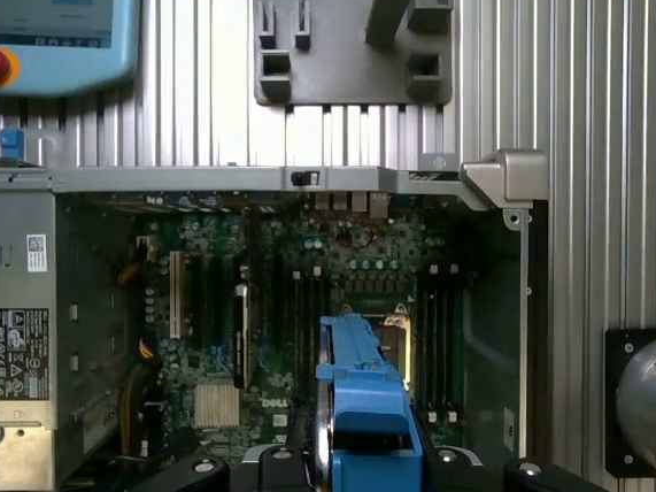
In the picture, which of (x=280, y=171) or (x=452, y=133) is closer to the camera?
(x=280, y=171)

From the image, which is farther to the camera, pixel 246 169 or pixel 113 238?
pixel 113 238

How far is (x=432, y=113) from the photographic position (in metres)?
0.48

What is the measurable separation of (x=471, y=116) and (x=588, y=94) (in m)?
0.13

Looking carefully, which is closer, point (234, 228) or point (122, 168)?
point (122, 168)

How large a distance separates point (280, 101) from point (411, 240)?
19.8 centimetres

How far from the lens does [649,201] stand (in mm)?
493

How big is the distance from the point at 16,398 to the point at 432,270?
35.9cm

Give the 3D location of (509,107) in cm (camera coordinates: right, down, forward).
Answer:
(19.3, -14.8, 48.5)

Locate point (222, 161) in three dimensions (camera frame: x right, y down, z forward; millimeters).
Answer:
(-110, -88, 468)

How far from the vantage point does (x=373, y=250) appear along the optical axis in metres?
0.46

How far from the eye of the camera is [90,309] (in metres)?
0.35

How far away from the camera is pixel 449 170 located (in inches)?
12.90

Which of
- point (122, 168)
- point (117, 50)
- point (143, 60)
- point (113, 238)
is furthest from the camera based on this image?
point (143, 60)

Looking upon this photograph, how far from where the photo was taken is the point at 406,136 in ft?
1.58

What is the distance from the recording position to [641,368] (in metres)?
0.47

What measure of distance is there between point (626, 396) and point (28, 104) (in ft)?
2.29

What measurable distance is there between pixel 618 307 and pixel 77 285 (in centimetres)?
53.1

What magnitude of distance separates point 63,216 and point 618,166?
1.758 feet

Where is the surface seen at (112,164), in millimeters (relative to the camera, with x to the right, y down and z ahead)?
(-224, -84, 460)

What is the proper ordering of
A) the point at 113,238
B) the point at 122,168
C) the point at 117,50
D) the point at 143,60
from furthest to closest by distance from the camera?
the point at 143,60 > the point at 117,50 > the point at 113,238 > the point at 122,168

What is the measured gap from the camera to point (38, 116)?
1.503 ft

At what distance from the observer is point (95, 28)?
0.43 metres
